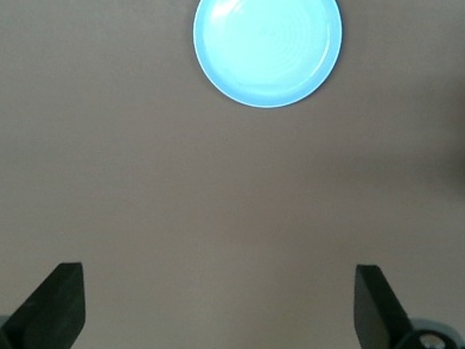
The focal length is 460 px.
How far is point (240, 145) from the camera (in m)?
0.621
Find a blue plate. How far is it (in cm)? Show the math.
Pixel: (266, 21)
Endpoints: (193, 32), (341, 32)
Apparent size = 341 - 193 = 148 px
True size ≈ 18.4 cm
Distance from the camera = focal length * true size / apparent size = 460 * 18.4 / 148 = 57.2 cm
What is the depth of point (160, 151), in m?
0.632
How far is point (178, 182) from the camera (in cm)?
63.7
